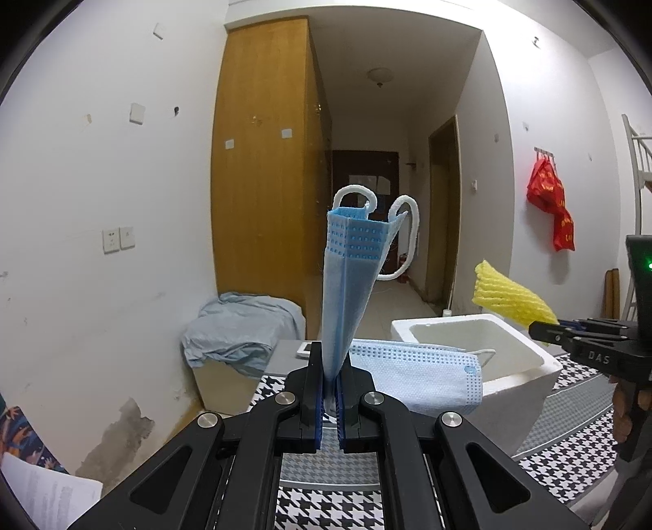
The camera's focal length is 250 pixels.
The additional distance from the camera to point 294,171, beyond point 416,341, is 1027mm.
The distance between the lens and point 182,135 is 970mm.
The 3D distance between point 321,103 and point 294,171 comes to 1337mm.
For point 201,159 versus point 321,103, closer to the camera is point 201,159.
The segment joining point 416,341 and point 305,244 has a length of 1318mm.
For point 529,305 versus point 305,244, closer to the camera is point 529,305.
